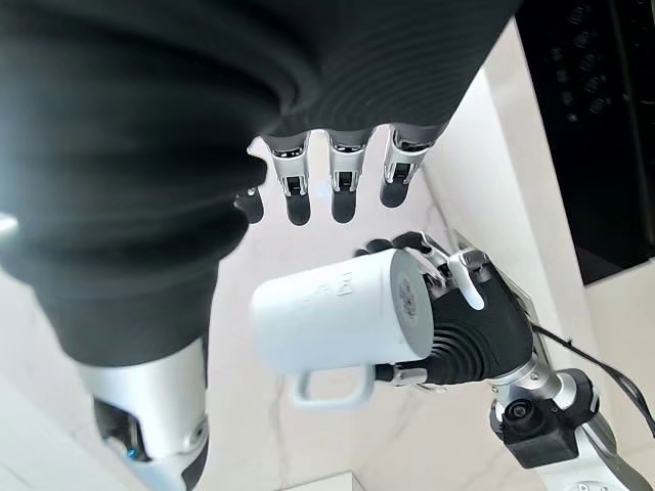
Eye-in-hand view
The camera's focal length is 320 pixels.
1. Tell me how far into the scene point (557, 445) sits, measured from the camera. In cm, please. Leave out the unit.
29.6
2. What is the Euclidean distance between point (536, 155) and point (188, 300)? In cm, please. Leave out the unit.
45.8
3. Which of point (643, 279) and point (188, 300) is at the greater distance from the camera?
point (643, 279)
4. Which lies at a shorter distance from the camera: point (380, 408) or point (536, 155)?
point (536, 155)
